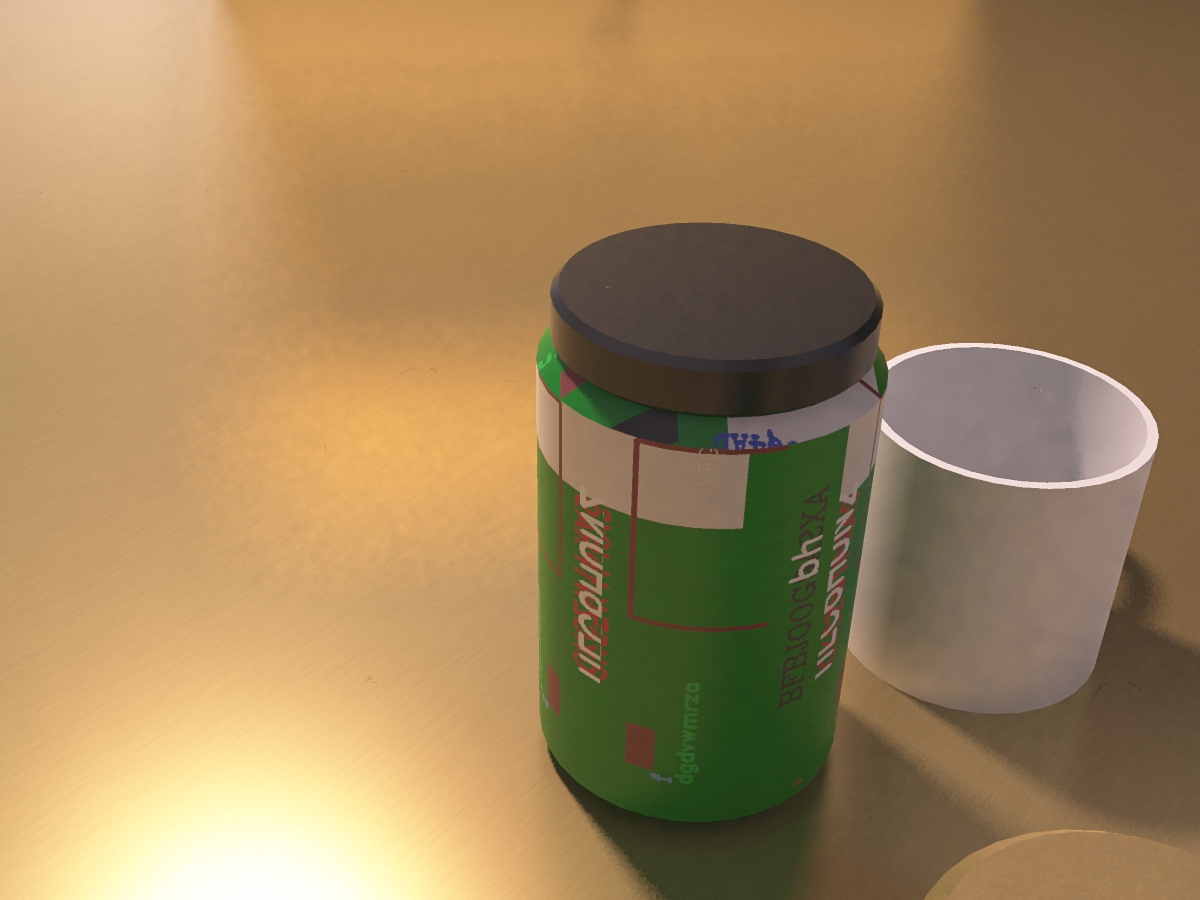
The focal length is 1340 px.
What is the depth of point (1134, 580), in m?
0.473
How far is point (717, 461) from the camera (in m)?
0.305
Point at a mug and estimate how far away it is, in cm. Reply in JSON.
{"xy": [992, 549], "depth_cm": 38.3}
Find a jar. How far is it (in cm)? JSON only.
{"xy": [702, 511], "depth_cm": 31.3}
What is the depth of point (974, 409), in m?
0.452
